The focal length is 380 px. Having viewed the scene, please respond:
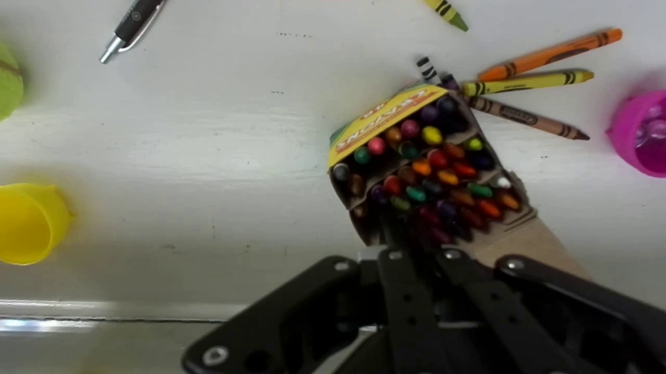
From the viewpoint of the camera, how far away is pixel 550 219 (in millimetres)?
301

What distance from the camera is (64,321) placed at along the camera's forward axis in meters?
0.332

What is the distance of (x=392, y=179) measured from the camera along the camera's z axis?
0.604 ft

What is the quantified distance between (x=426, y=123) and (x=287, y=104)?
0.387 ft

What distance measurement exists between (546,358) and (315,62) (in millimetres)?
228

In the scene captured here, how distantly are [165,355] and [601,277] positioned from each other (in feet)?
1.257

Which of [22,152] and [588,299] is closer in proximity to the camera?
[588,299]

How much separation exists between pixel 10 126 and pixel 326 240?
24.6 centimetres

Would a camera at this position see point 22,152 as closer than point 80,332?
Yes

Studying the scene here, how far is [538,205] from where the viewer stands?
0.975ft

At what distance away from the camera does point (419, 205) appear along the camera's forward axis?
18.4cm

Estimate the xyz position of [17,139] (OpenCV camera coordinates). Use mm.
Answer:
(-233, -36, 281)

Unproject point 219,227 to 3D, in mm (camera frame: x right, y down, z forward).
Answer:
(-93, 31, 305)

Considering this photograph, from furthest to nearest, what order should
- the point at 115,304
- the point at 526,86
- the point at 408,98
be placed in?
1. the point at 115,304
2. the point at 526,86
3. the point at 408,98

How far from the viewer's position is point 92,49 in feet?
0.847

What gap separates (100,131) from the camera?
278mm

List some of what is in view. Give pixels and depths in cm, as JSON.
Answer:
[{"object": "crayons", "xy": [437, 159], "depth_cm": 17.7}]

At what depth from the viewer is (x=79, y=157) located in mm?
285
